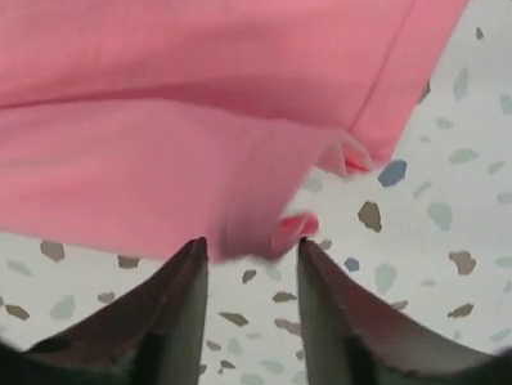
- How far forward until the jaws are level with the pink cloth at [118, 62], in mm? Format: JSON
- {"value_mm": 94}
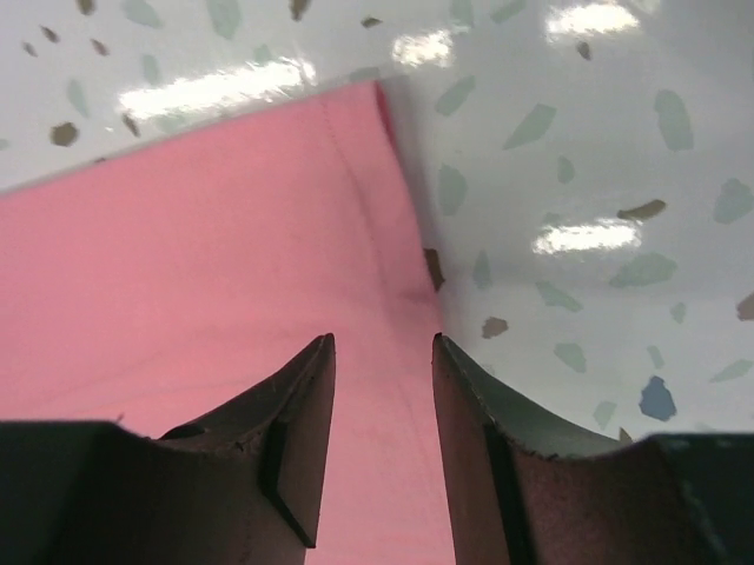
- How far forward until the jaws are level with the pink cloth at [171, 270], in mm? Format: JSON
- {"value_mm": 52}
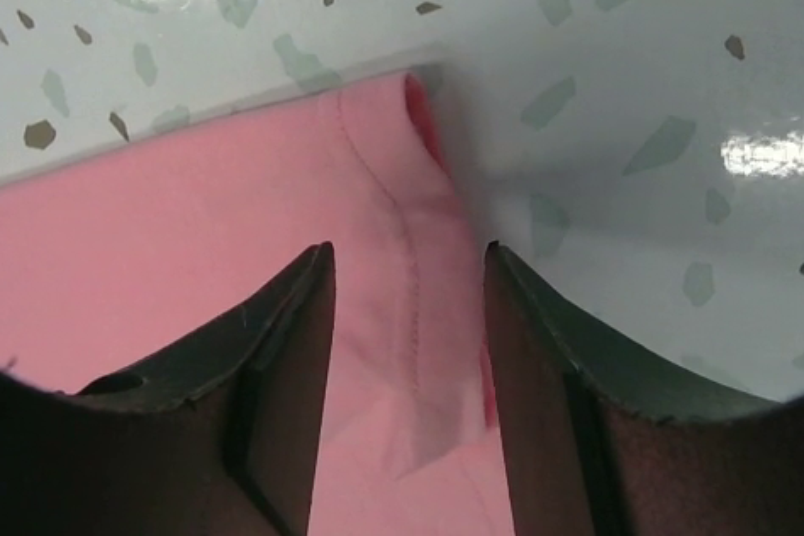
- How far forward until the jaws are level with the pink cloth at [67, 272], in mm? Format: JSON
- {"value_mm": 35}
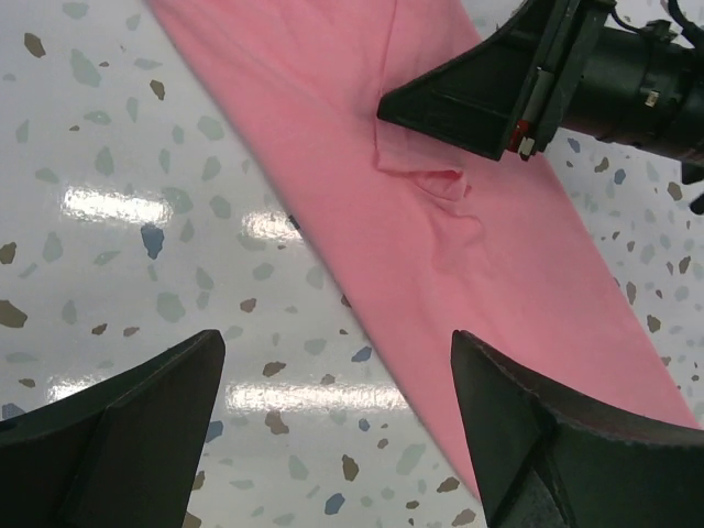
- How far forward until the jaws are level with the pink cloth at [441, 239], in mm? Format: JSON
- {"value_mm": 148}
